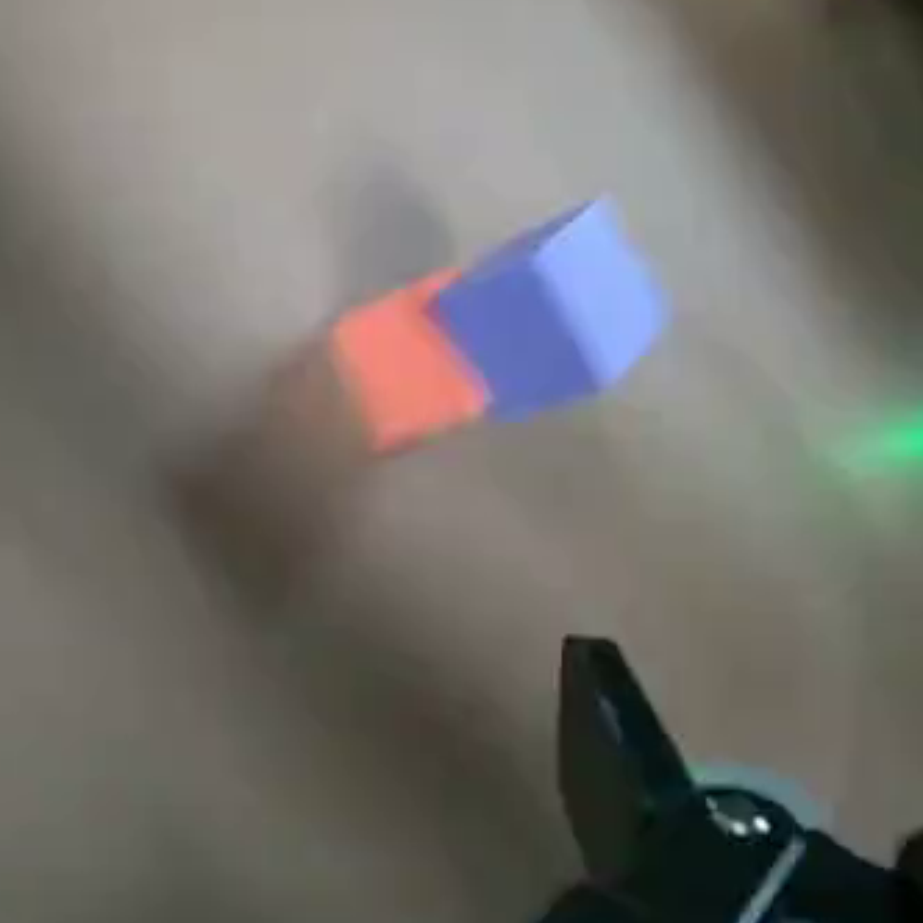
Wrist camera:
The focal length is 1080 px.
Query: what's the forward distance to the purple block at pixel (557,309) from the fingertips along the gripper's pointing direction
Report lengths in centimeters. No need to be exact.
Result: 26 centimeters.
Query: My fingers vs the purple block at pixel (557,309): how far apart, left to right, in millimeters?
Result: 97 millimeters to the right.
